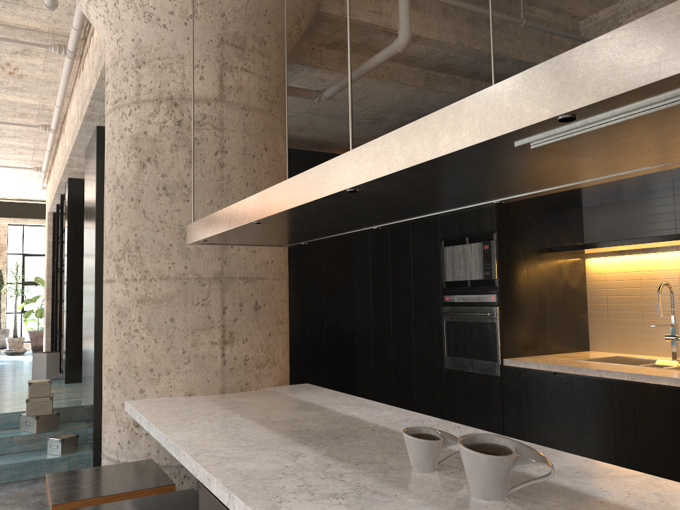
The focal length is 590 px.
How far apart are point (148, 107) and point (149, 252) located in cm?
77

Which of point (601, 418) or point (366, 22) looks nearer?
point (601, 418)

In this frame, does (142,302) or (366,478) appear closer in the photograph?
(366,478)

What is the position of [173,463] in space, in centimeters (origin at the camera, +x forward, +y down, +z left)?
(297, 105, 84)

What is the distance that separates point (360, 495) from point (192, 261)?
189 centimetres

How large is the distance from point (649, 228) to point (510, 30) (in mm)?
1889

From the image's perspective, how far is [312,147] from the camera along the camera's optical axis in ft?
22.0

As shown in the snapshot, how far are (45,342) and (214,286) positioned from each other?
8.35 metres

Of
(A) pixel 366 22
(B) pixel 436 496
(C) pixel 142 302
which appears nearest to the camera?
(B) pixel 436 496

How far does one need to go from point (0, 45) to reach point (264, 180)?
10.9 ft

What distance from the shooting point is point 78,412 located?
5.66 metres

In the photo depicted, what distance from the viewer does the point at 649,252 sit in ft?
14.8

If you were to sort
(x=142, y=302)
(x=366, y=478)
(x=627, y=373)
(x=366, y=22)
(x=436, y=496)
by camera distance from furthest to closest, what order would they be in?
1. (x=366, y=22)
2. (x=627, y=373)
3. (x=142, y=302)
4. (x=366, y=478)
5. (x=436, y=496)

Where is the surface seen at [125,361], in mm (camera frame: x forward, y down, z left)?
(3086, 559, 1126)

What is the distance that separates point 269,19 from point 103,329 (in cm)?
199

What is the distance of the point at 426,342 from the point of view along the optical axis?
5268mm

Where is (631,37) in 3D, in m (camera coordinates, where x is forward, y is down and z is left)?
(0.78, -0.29, -0.39)

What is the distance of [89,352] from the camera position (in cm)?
545

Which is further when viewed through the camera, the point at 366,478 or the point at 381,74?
the point at 381,74

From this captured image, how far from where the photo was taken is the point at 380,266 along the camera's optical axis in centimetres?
596

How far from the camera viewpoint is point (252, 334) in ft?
10.4

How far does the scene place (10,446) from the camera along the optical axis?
5.07 meters

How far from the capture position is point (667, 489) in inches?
56.8
